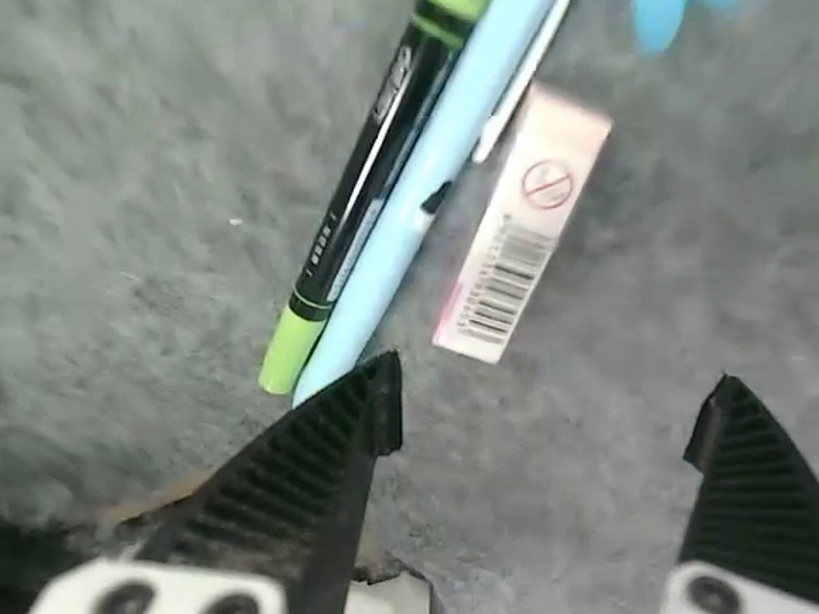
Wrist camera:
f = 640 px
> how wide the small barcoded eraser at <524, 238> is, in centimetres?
roughly 1.6 cm
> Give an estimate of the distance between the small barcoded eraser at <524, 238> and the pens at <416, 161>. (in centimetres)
roughly 2.7 cm
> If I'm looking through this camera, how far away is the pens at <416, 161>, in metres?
roughly 0.129 m
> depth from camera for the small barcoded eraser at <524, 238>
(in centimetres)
roughly 12.8 cm
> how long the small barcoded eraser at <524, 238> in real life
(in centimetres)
roughly 5.8 cm
